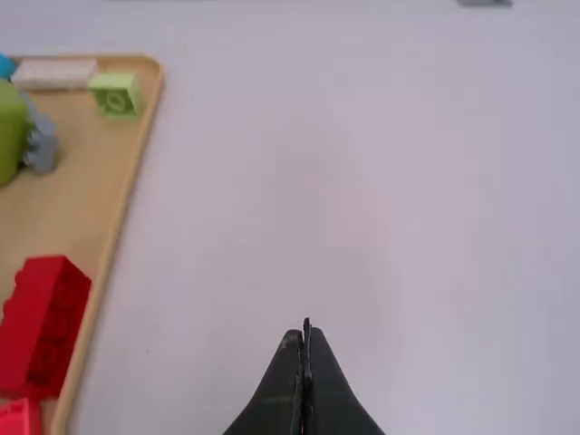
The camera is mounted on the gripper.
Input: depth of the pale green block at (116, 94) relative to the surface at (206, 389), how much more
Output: Around 0.097 metres
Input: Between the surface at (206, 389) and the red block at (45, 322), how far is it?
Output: Around 0.083 metres
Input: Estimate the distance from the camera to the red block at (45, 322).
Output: Around 0.166 metres
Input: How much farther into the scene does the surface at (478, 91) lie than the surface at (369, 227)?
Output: Around 0.088 metres
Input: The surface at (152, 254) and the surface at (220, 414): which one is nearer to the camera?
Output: The surface at (220, 414)
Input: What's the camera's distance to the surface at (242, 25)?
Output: Around 0.389 metres
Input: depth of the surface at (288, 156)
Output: Around 0.273 metres
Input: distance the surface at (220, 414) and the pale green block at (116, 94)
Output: Around 0.244 metres
